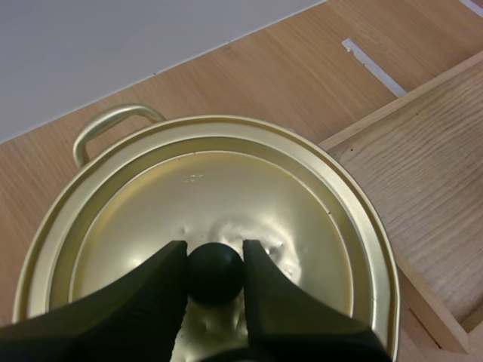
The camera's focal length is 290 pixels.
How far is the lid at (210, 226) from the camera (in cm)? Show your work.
Actual size: about 17.3 cm
Edge pixels: (49, 210), (388, 244)
Size in the image = sqrt((388 - 49)^2 + (244 - 210)^2) = 341 px
Depth = focal length * actual size / size in the image = 290 * 17.3 / 341 = 14.7 cm
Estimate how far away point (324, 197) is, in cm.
15.8
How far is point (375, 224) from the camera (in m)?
0.150
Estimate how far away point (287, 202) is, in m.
0.157
